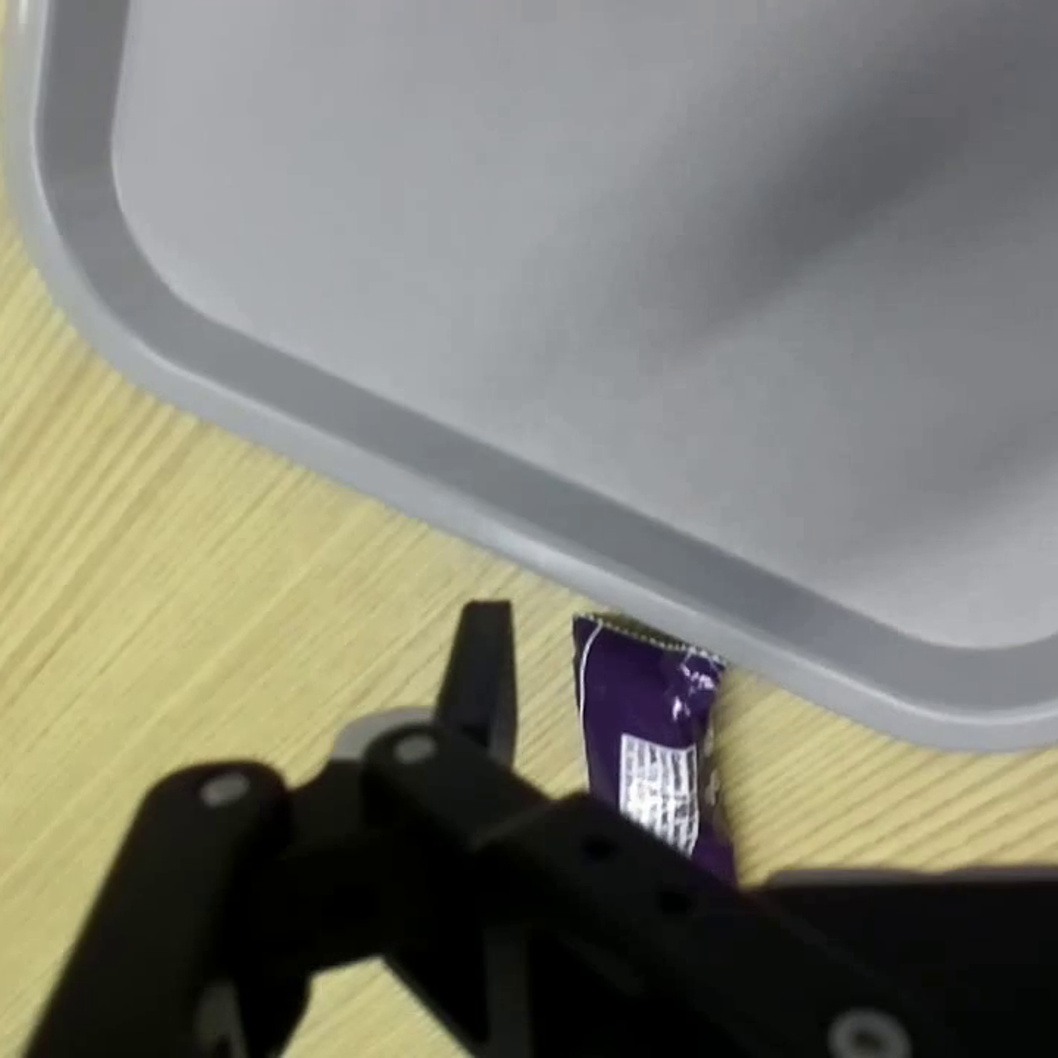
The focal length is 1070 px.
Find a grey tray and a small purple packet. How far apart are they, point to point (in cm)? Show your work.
Grey tray: pixel (475, 263), depth ≈ 25.7 cm
Small purple packet: pixel (653, 720), depth ≈ 26.7 cm
Gap in the image plane ≈ 11.9 cm
Depth gap = 26.7 - 25.7 = 1.0 cm
Total distance = √(gap in the image plane² + depth gap²) = √(11.9² + 1.0²) = 11.9 cm
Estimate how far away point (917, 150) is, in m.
0.224
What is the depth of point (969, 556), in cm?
25.5
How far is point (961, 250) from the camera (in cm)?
22.9
